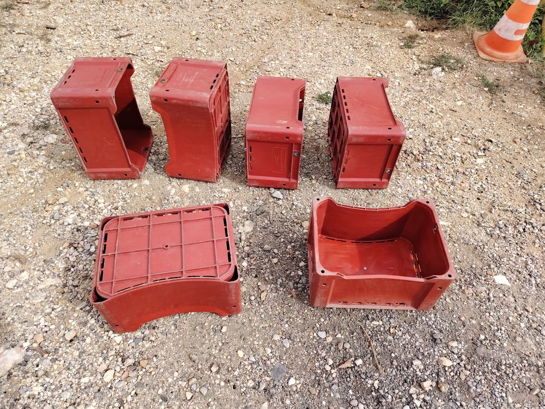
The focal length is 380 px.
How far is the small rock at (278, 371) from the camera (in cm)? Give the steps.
Edges: (278, 362), (278, 380)
Physical span ≈ 7.1 cm
Apparent span = 380 - 362 = 18 px
Depth = focal length * physical span / apparent span = 380 * 7.1 / 18 = 149.9 cm
